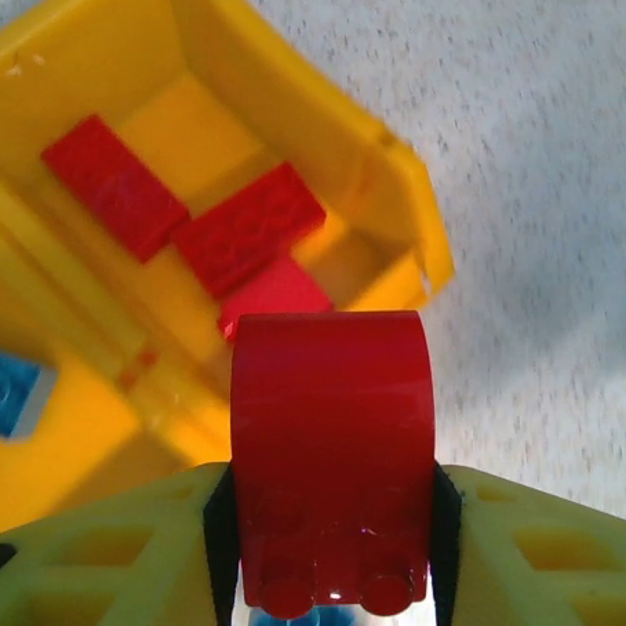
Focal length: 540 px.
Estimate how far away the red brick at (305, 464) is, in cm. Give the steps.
True span ≈ 3.2 cm
Endpoints: (232, 466), (435, 462)
Span in pixels = √((435 - 232)² + (466 - 462)²) = 203 px
Depth = focal length × true span / span in pixels = 540 × 3.2 / 203 = 8.5 cm
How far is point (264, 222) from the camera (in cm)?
24.1
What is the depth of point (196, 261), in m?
0.234
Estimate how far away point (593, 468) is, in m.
0.259
